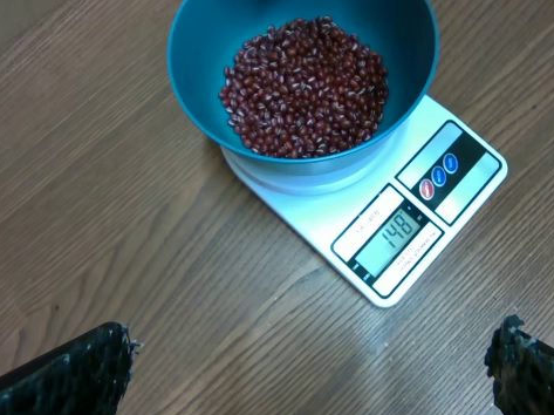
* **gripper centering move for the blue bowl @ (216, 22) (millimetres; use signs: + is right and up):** -71, +74
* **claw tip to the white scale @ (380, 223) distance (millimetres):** 193
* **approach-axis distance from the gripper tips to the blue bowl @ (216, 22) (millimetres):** 233
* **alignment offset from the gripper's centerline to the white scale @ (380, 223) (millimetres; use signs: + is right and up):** +48, -59
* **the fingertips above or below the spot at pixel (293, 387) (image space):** above
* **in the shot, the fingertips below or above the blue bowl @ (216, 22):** below
